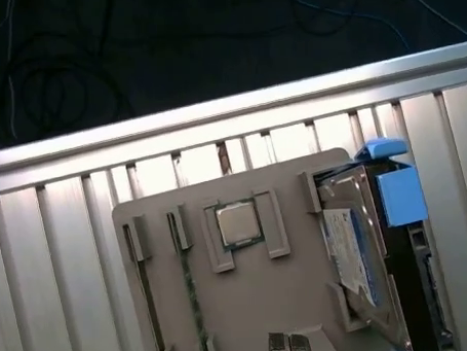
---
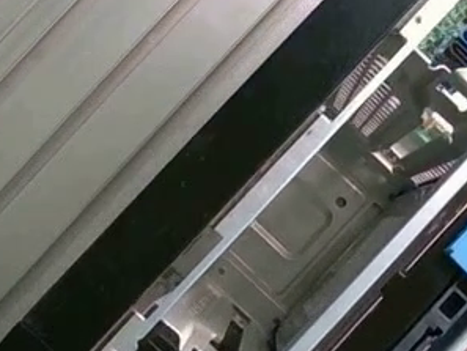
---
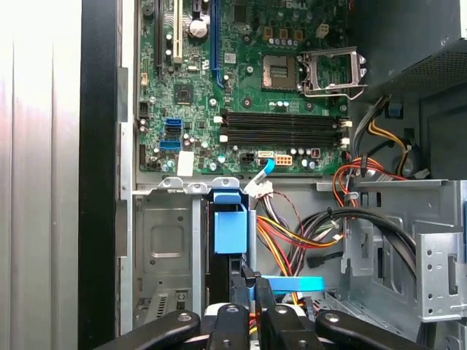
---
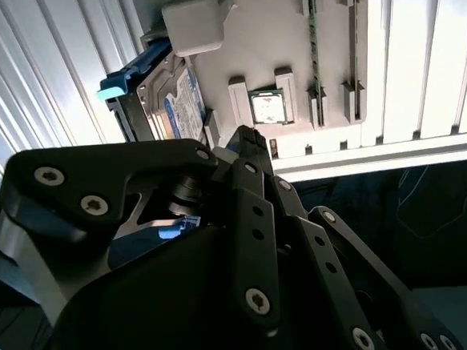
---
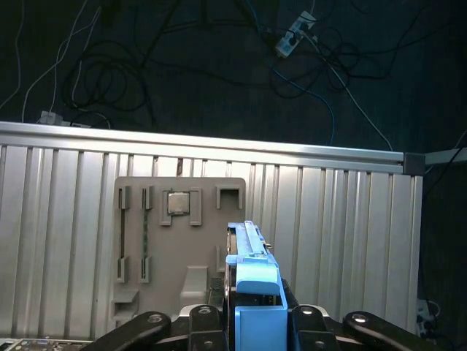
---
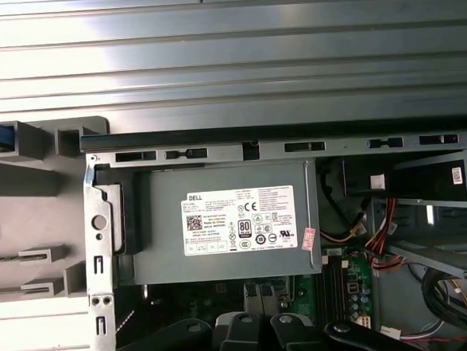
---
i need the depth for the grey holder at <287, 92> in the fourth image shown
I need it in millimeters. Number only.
318
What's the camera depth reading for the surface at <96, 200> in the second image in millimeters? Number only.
348
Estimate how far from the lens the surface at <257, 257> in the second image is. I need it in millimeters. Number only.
334
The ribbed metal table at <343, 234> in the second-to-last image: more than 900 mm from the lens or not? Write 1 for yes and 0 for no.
0
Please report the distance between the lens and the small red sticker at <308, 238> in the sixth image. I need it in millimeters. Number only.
214
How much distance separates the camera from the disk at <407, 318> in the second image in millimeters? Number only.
182
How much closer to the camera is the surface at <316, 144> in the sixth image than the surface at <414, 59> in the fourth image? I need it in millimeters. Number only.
104
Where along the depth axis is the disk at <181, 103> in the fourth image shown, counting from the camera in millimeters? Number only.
256
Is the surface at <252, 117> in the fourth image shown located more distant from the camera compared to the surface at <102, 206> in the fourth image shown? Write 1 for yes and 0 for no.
1
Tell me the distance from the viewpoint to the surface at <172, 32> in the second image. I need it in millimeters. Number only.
354
